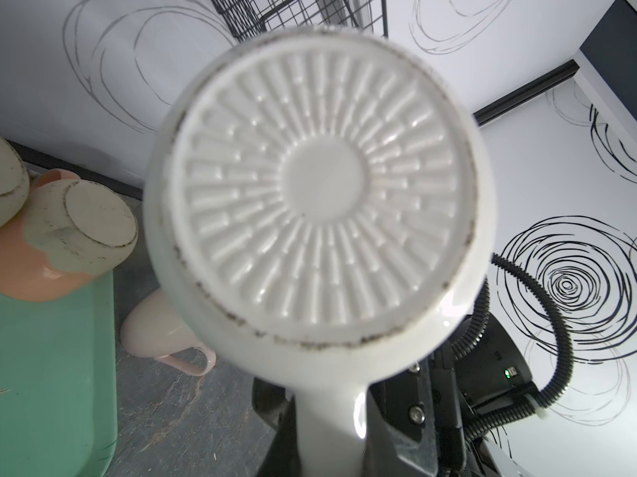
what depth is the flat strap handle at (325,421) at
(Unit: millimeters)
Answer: Maybe 68 millimeters.
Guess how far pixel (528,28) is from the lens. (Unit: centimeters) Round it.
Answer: Approximately 49 centimeters.
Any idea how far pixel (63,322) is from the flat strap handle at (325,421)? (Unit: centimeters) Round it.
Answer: Just about 34 centimeters.
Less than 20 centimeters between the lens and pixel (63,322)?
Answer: No.
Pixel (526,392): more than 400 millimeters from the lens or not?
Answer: No.
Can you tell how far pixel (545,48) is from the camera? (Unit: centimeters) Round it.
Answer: It's about 56 centimeters away.
